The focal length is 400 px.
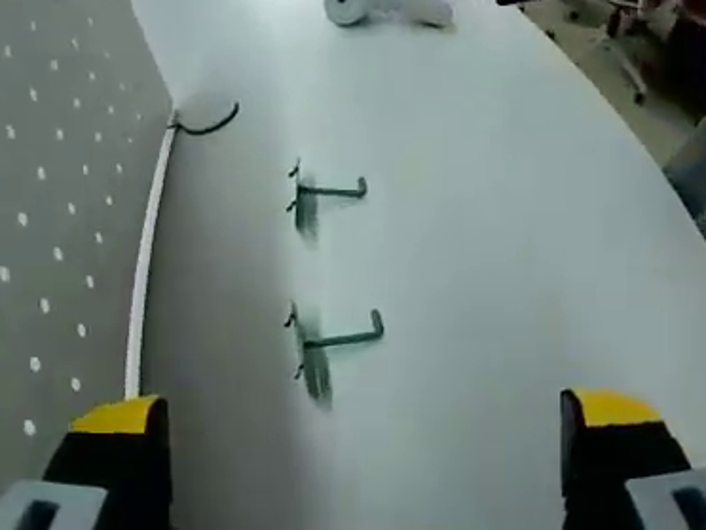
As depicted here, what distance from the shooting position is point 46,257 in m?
0.135

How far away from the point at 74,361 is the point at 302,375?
107 millimetres

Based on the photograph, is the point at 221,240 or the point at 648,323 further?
the point at 221,240

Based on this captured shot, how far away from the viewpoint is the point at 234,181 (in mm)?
256

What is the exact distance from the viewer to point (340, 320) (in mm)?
200

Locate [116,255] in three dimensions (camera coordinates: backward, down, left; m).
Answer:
(-0.195, -0.002, 0.131)

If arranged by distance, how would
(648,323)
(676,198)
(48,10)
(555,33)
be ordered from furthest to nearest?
(555,33) → (676,198) → (648,323) → (48,10)

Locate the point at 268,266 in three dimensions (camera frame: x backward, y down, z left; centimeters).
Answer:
(-22.0, 0.2, 4.7)

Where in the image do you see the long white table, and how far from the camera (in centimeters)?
(509, 225), 21.5 centimeters

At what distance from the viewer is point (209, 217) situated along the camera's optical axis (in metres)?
0.242

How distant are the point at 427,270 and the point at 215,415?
13.1 centimetres

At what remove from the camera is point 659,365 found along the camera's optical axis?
0.527 feet

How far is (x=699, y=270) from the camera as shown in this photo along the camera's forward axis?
180 mm

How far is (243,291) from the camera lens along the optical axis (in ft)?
0.701

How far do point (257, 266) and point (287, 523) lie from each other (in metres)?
0.137

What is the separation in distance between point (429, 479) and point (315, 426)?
0.057 meters

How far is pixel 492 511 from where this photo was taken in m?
0.145

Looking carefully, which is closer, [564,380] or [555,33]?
[564,380]
